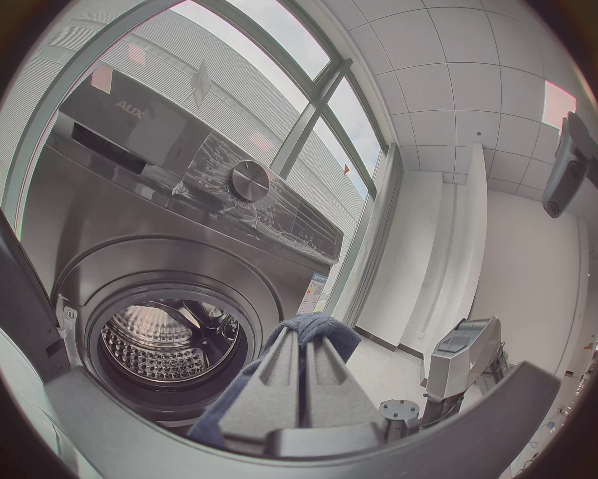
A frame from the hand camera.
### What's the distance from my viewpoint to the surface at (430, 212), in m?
1.993 m

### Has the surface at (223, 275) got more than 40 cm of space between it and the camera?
no

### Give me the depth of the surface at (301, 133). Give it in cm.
102.5 cm

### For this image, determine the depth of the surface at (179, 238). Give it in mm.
180 mm

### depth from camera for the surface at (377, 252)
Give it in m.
2.017 m

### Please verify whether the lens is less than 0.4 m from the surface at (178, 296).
yes

